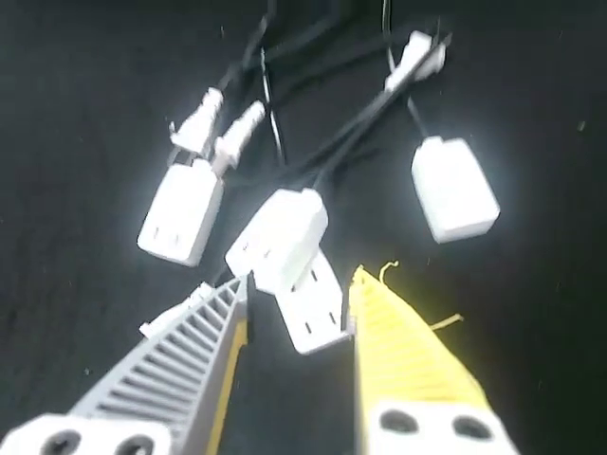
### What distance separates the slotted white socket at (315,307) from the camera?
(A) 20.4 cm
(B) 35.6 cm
A

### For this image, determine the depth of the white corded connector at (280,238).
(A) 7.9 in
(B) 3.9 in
A

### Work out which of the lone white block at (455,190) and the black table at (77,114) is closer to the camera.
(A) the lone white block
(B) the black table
A

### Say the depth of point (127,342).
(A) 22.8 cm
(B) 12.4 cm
A

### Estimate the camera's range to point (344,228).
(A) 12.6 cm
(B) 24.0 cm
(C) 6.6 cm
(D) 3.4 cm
B

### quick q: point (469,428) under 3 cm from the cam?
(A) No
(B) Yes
A

